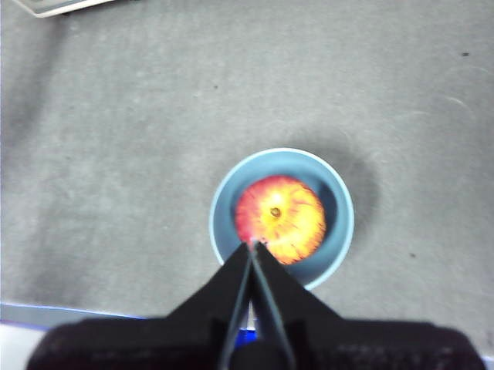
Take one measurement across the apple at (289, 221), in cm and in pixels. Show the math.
True span ≈ 7.5 cm
Edges: (241, 193), (322, 240)
Span in the image = √((322 − 241)² + (240 − 193)²) = 94 px
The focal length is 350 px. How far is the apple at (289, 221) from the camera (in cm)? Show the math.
Distance from the camera = focal length × true span / span in the image = 350 × 7.5 / 94 = 27.9 cm
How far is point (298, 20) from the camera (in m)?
0.381
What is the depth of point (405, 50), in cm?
33.3
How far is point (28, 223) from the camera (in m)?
0.455
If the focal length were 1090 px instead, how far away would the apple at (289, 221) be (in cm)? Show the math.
Distance from the camera = focal length × true span / span in the image = 1090 × 7.5 / 94 = 87.0 cm
